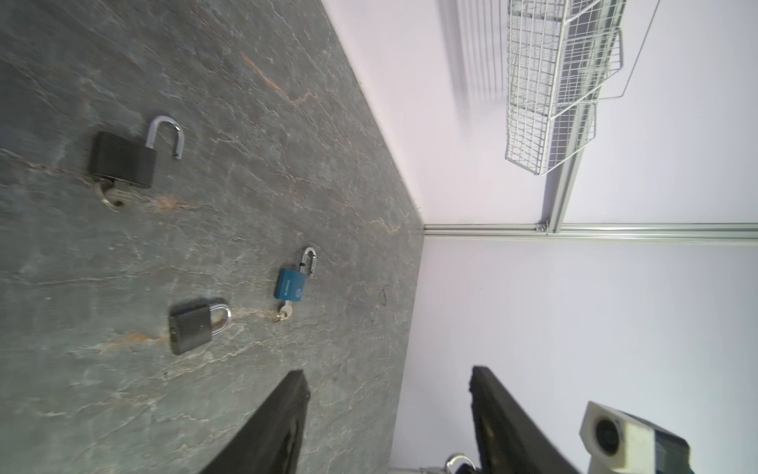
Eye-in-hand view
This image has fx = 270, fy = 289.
If this image were projected onto a thin screen and watched from in front of the screen, would the blue padlock at (291, 283) appear to the left or right of the black padlock at (122, 160)?
A: left
B: right
B
In the horizontal range covered by the blue padlock at (291, 283) and the black padlock at (122, 160), is the black padlock at (122, 160) at the right or left end?
A: left
B: right
A
